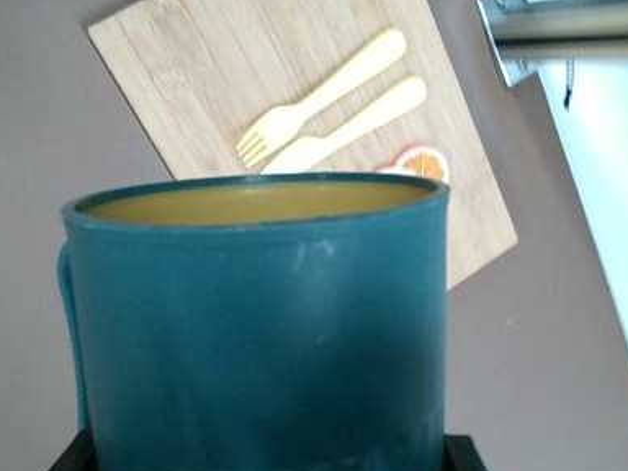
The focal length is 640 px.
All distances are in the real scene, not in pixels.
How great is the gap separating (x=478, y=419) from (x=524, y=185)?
0.793 feet

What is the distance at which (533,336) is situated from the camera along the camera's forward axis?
0.643 metres

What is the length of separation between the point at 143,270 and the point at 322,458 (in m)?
0.043

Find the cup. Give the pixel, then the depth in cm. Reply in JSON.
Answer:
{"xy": [264, 380], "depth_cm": 9.9}

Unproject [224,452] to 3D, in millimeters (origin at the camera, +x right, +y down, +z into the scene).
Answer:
(-14, 35, 102)

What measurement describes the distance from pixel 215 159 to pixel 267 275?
0.384 metres

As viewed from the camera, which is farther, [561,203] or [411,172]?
[561,203]

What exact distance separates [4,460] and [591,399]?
0.585 metres

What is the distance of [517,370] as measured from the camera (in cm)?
64.7

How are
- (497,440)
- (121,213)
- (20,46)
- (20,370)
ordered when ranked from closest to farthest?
(121,213), (20,46), (20,370), (497,440)

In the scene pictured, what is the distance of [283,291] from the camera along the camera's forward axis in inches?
3.77

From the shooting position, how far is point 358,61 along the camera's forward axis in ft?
1.583

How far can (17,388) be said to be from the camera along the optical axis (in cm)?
47.1

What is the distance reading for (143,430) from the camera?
0.348 feet

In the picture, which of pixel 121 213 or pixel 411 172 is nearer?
pixel 121 213

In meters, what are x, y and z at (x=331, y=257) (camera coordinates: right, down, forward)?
(0.003, 0.003, 0.096)

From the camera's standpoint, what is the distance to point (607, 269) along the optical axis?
0.664m

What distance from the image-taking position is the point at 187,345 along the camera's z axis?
0.321 feet
